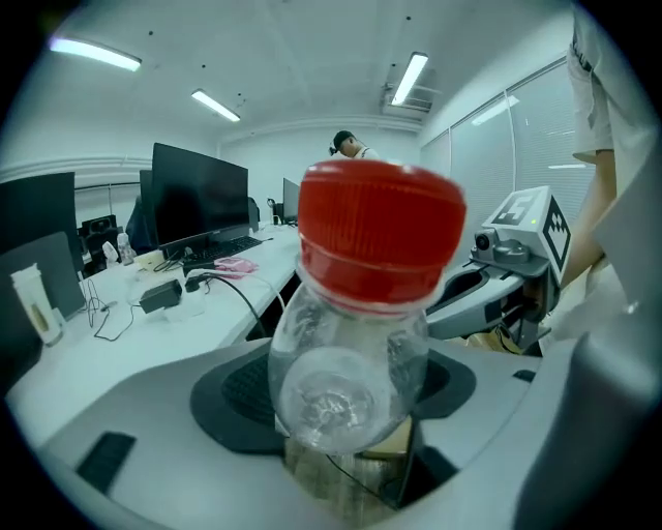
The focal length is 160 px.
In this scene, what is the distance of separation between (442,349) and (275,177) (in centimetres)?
398.8

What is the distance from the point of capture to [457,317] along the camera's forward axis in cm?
10.7

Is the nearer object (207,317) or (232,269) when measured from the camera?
(207,317)

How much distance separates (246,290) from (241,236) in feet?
2.287

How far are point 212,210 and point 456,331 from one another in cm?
88.9

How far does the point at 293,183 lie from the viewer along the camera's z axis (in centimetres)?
153.6

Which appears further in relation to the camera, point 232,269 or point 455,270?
point 232,269

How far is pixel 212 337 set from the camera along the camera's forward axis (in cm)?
21.4

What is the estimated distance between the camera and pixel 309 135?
2949mm

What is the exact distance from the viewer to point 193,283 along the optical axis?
29.2 cm

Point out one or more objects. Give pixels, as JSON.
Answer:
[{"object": "clear plastic bottle", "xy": [345, 361]}, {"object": "red cap", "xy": [381, 244]}]

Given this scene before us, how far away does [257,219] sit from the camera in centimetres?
121.5

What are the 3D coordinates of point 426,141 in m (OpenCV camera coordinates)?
(1.840, -2.419, 2.387)

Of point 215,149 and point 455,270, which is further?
point 215,149

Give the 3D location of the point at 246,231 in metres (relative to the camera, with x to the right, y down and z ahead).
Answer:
(-0.588, -0.208, 0.958)

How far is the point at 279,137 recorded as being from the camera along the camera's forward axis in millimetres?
2959

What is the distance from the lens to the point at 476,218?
153.5cm

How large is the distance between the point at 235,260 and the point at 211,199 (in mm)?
373
